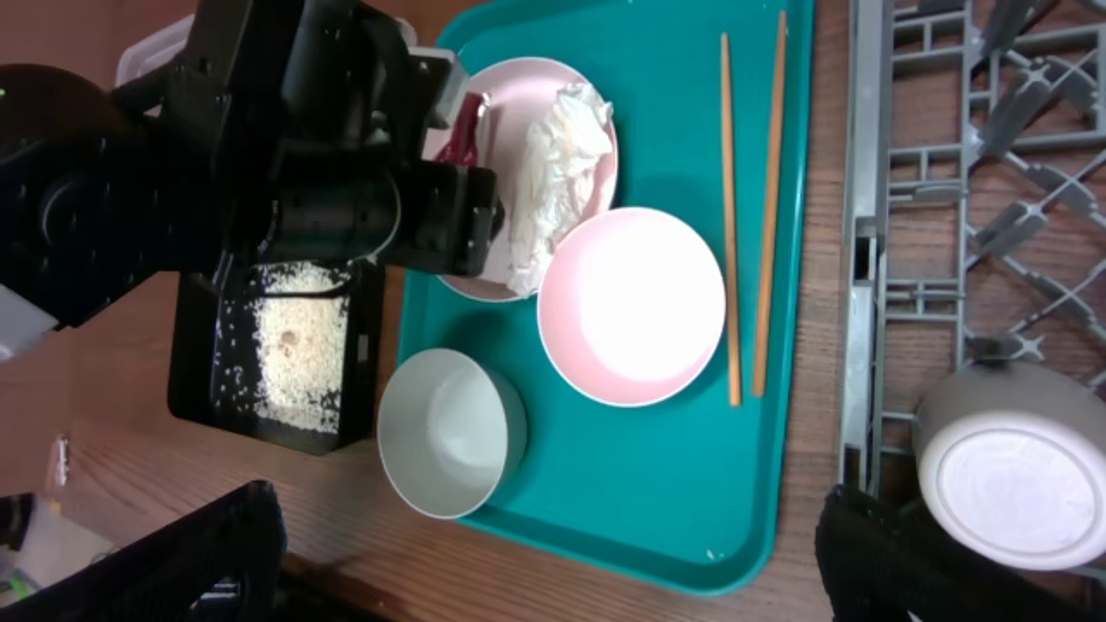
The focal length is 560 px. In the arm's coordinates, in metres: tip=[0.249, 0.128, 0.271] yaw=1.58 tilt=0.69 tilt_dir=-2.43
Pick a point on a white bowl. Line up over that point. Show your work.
White bowl: pixel (1013, 467)
Where the gripper would land: (764, 400)
Gap right in the picture ≈ 0.097 m
Gap up in the picture ≈ -0.012 m
Picture right, in the arm's axes = (cos(yaw), sin(yaw)) = (cos(1.58), sin(1.58)) = (-0.009, 1.000)
Picture up, in the arm's axes = (-sin(yaw), cos(yaw)) = (-1.000, -0.009)
Move = gap right × picture right + gap up × picture up = 0.097 × (-0.009, 1.000) + (-0.012) × (-1.000, -0.009) = (0.011, 0.097) m
Goal = tip + move = (0.249, 0.128) + (0.011, 0.097) = (0.260, 0.225) m
Distance to move = √(0.011² + 0.097²) = 0.098 m
Lined up before moving (within 0.02 m)? 0.098 ≥ 0.02, so no
